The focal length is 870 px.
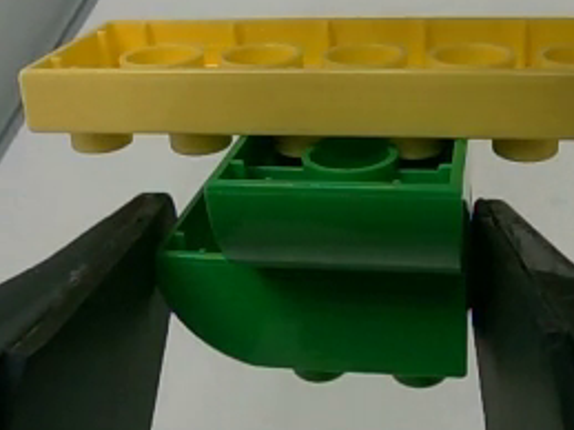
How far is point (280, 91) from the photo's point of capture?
0.381ft

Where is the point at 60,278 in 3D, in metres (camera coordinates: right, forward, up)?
(-0.027, 0.109, -0.007)

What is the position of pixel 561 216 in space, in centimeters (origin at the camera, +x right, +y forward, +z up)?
(11.4, 35.3, -0.1)

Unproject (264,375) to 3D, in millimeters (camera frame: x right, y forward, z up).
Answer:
(-10, 424, -75)

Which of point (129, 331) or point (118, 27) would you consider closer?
point (129, 331)

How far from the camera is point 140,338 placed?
13.2 cm

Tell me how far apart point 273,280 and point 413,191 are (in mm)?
28

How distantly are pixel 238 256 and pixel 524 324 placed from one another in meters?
0.039

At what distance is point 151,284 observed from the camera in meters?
0.137

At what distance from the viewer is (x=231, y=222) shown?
0.379ft

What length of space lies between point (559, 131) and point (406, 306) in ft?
0.110

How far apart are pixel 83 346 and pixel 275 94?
4.0cm

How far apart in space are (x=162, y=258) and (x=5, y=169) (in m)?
0.498

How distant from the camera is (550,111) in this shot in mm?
110

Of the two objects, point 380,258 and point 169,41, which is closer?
point 380,258

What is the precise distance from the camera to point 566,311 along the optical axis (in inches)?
3.61

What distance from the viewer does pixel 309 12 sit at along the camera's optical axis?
46.9cm

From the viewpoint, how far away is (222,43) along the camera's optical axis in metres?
0.142

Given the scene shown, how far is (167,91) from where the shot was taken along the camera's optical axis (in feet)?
0.393

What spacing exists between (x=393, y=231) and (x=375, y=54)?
1.35 inches
